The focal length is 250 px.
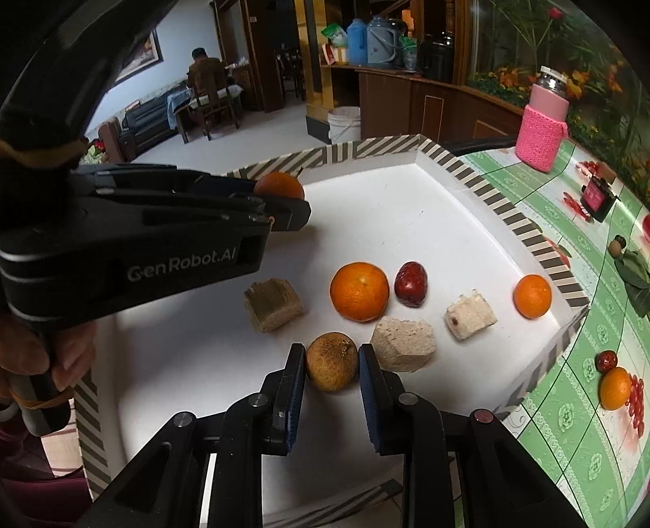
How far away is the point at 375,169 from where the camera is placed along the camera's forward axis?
22.8 cm

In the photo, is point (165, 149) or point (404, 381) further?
point (165, 149)

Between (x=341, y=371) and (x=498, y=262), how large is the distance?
152 mm

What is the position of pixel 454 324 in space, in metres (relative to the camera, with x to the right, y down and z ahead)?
(0.070, 0.020, 0.125)

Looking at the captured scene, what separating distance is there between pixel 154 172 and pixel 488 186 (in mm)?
239

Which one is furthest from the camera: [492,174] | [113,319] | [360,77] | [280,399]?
[360,77]

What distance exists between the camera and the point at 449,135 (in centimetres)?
109.7

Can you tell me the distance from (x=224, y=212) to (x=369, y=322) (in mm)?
101

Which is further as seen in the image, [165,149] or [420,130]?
[165,149]

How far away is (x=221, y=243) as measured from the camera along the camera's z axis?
6.4cm

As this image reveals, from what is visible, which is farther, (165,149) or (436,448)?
(165,149)

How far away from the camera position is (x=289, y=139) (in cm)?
206.3

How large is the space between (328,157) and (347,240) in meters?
0.08

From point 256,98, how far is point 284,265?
12.408 feet

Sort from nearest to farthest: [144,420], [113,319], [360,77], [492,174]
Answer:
[144,420], [113,319], [492,174], [360,77]

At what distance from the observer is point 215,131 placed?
2520 mm

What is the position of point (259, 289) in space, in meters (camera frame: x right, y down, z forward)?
(-0.034, 0.001, 0.124)

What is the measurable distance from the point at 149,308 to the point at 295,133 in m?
2.56

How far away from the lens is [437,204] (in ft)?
0.66

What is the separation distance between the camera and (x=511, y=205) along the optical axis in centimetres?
15.3

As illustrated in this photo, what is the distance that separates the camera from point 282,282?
0.427ft

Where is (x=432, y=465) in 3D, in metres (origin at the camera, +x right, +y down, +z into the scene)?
(0.026, 0.045, 0.047)

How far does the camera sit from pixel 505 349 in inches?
5.04
